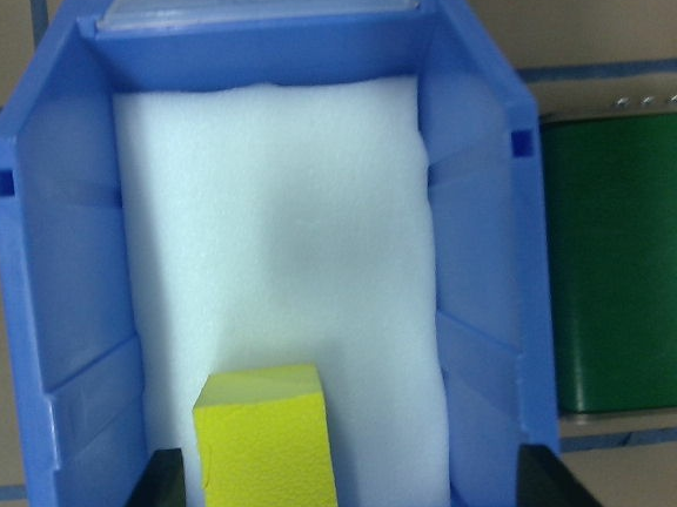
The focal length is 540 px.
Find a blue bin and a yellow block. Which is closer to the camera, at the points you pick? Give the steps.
Blue bin: at (60, 335), depth ≈ 22.4 cm
Yellow block: at (266, 460), depth ≈ 25.4 cm
Depths: 22.4 < 25.4
Closer to the camera: blue bin
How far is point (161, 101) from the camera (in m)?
0.300
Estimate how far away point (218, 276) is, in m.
0.306
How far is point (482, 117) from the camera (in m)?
0.223
